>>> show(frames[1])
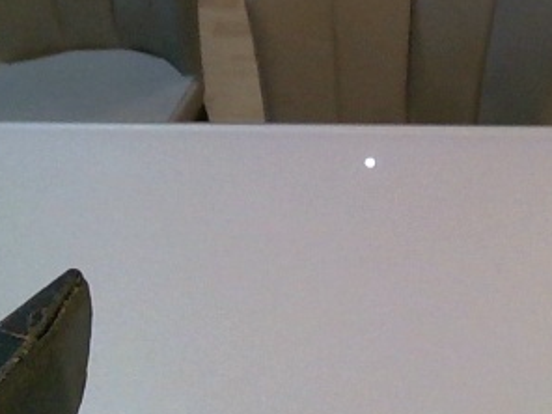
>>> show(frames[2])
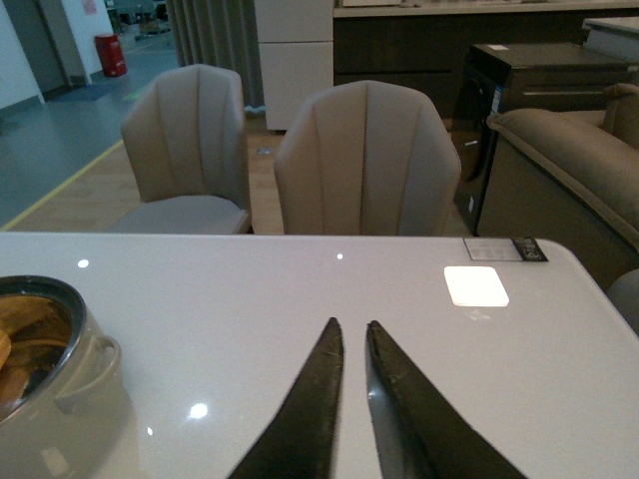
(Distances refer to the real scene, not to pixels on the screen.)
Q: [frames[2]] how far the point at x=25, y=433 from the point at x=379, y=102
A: 92.4 centimeters.
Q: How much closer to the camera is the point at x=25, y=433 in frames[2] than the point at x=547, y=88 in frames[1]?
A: 61.6 centimeters.
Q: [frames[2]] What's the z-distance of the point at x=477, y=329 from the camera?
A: 58.4 centimeters.
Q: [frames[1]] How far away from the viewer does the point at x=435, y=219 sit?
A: 66.6 centimeters.
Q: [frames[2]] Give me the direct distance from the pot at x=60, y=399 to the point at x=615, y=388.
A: 62.4 centimeters.
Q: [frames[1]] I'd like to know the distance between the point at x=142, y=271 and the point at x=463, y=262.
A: 26.7 centimeters.
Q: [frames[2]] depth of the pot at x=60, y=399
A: 34.0 centimeters.
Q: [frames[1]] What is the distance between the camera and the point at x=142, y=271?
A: 63.5 centimeters.
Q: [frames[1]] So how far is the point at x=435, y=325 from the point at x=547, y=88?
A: 50.6 centimeters.
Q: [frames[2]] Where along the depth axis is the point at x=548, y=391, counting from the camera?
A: 49.7 centimeters.
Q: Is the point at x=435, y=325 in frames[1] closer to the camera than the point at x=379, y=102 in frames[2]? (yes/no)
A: Yes.
